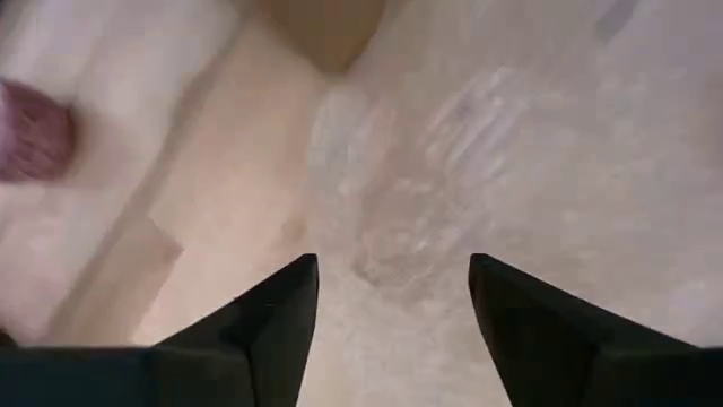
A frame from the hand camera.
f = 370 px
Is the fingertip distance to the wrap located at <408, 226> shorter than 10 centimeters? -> yes
